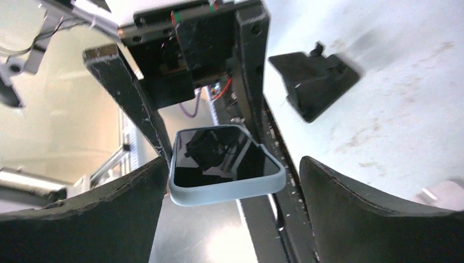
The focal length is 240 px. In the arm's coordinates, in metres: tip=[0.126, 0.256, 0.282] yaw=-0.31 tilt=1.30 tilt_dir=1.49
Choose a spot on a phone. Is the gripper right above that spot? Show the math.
Phone: pixel (226, 169)
Spot straight below the gripper: (242, 162)
Gap right in the image ≈ -0.007 m
Gap up in the image ≈ -0.005 m
Image right, in the arm's axes = (cos(yaw), sin(yaw)) = (cos(-0.31), sin(-0.31)) = (0.952, -0.305)
Image up, in the arm's axes = (-sin(yaw), cos(yaw)) = (0.305, 0.952)
Move = gap right × image right + gap up × image up = -0.007 × (0.952, -0.305) + (-0.005) × (0.305, 0.952) = (-0.008, -0.003) m
Goal = tip + move = (0.126, 0.256) + (-0.008, -0.003) = (0.118, 0.253) m
Distance to move = √((-0.008)² + (-0.003)²) = 0.009 m
Lined up (within 0.02 m)? 0.009 < 0.02, so yes
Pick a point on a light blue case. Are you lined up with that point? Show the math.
Light blue case: pixel (212, 194)
Spot straight below the gripper: (242, 162)
Gap right in the image ≈ -0.005 m
Gap up in the image ≈ -0.021 m
Image right, in the arm's axes = (cos(yaw), sin(yaw)) = (cos(-0.31), sin(-0.31)) = (0.952, -0.305)
Image up, in the arm's axes = (-sin(yaw), cos(yaw)) = (0.305, 0.952)
Move = gap right × image right + gap up × image up = -0.005 × (0.952, -0.305) + (-0.021) × (0.305, 0.952) = (-0.011, -0.018) m
Goal = tip + move = (0.126, 0.256) + (-0.011, -0.018) = (0.115, 0.238) m
Distance to move = √((-0.011)² + (-0.018)²) = 0.021 m
Lined up (within 0.02 m)? 0.021 ≥ 0.02, so no
